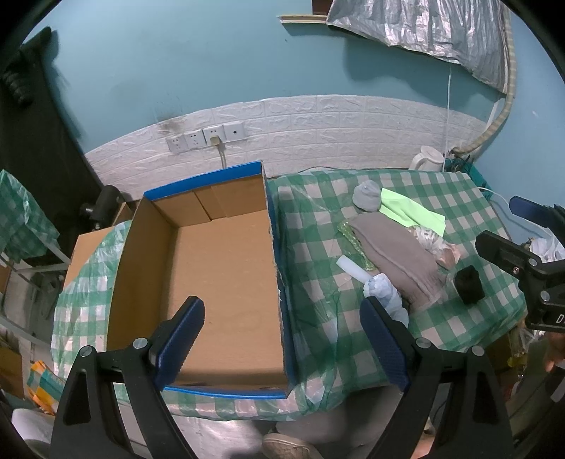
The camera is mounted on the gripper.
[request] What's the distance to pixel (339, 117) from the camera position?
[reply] Roughly 29.2 in.
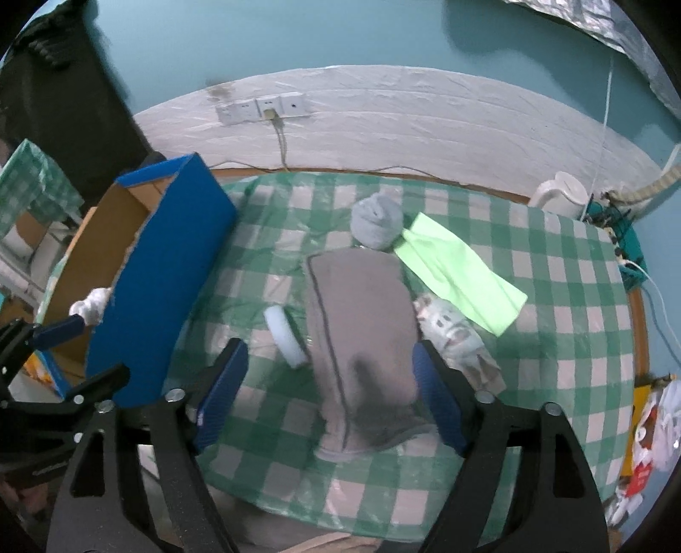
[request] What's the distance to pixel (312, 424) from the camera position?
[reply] Roughly 8.7 in.
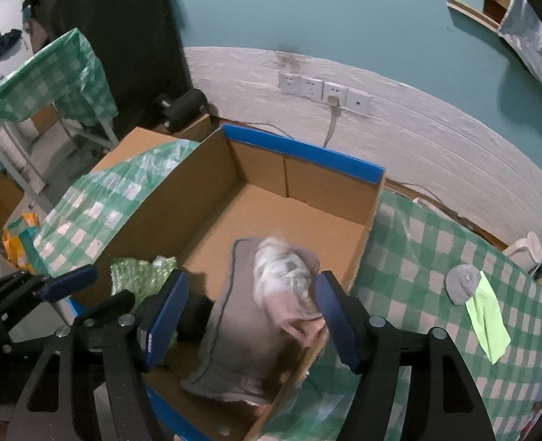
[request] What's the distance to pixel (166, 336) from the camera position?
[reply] Roughly 3.0 in.
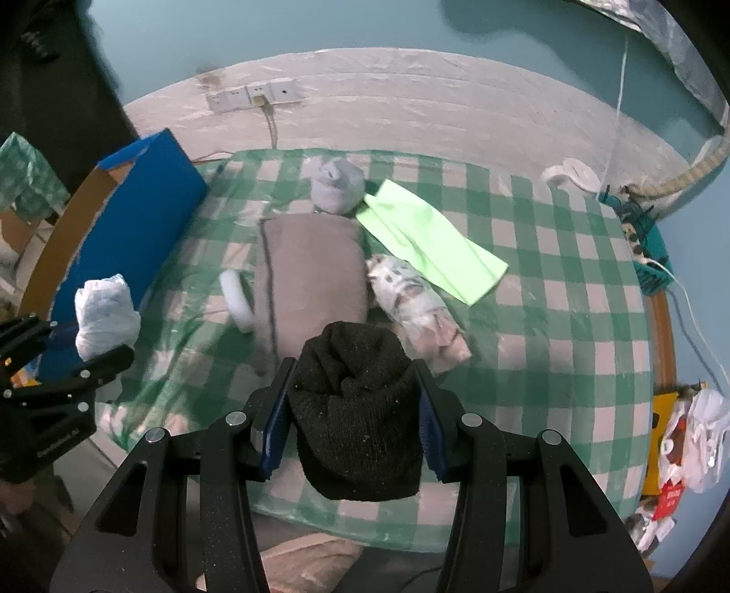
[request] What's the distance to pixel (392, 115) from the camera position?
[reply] Roughly 26.2 in.
